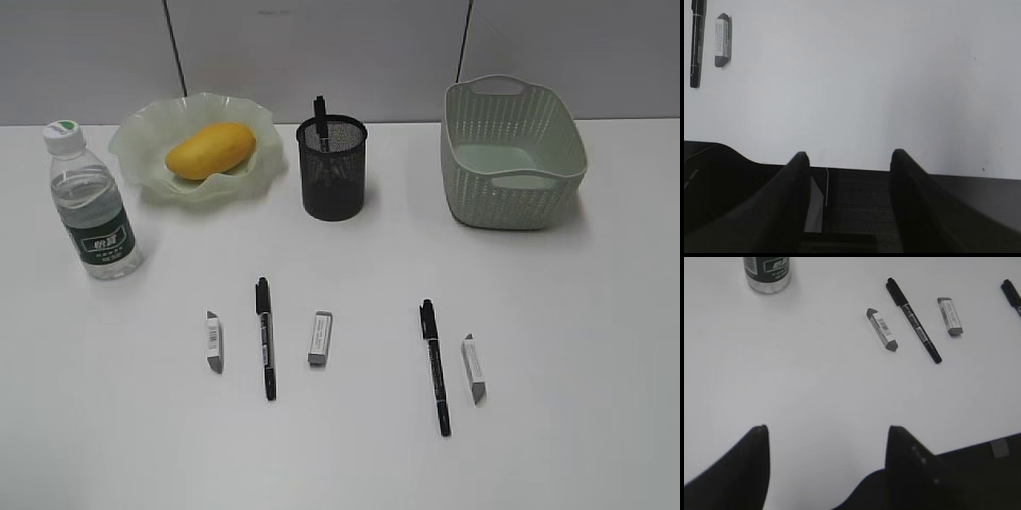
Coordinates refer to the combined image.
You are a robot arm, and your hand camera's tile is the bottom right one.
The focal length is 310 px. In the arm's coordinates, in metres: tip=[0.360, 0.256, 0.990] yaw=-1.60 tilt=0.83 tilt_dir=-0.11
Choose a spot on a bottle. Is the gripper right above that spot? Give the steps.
Bottle: pixel (764, 257)
Going straight down, the gripper lands at: (801, 496)
Gap right in the picture: about -0.054 m
Gap up in the picture: about 0.249 m
Picture right, in the arm's axes = (cos(yaw), sin(yaw)) = (cos(-1.60), sin(-1.60)) = (-0.029, -1.000)
Picture up, in the arm's axes = (-sin(yaw), cos(yaw)) = (1.000, -0.029)
Move = gap right * picture right + gap up * picture up = -0.054 * (-0.029, -1.000) + 0.249 * (1.000, -0.029) = (0.251, 0.047) m
New position = tip + move = (0.360, 0.256) + (0.251, 0.047) = (0.611, 0.303) m
Distance to move = sqrt(0.251^2 + 0.047^2) = 0.255 m
Lined up (within 0.02 m)? 0.255 >= 0.02, so no
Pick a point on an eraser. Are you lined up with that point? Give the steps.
Eraser: pixel (882, 329)
Going straight down, the gripper lands at: (801, 496)
Gap right in the picture: about 0.094 m
Gap up in the picture: about 0.195 m
Picture right, in the arm's axes = (cos(yaw), sin(yaw)) = (cos(-1.60), sin(-1.60)) = (-0.029, -1.000)
Picture up, in the arm's axes = (-sin(yaw), cos(yaw)) = (1.000, -0.029)
Move = gap right * picture right + gap up * picture up = 0.094 * (-0.029, -1.000) + 0.195 * (1.000, -0.029) = (0.192, -0.100) m
New position = tip + move = (0.360, 0.256) + (0.192, -0.100) = (0.552, 0.156) m
Distance to move = sqrt(0.192^2 + (-0.100)^2) = 0.216 m
Lined up (within 0.02 m)? 0.216 >= 0.02, so no
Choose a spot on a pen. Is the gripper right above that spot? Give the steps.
Pen: pixel (913, 320)
Going straight down, the gripper lands at: (801, 496)
Gap right in the picture: about 0.140 m
Gap up in the picture: about 0.217 m
Picture right, in the arm's axes = (cos(yaw), sin(yaw)) = (cos(-1.60), sin(-1.60)) = (-0.029, -1.000)
Picture up, in the arm's axes = (-sin(yaw), cos(yaw)) = (1.000, -0.029)
Move = gap right * picture right + gap up * picture up = 0.140 * (-0.029, -1.000) + 0.217 * (1.000, -0.029) = (0.213, -0.146) m
New position = tip + move = (0.360, 0.256) + (0.213, -0.146) = (0.573, 0.110) m
Distance to move = sqrt(0.213^2 + (-0.146)^2) = 0.258 m
Lined up (within 0.02 m)? 0.258 >= 0.02, so no
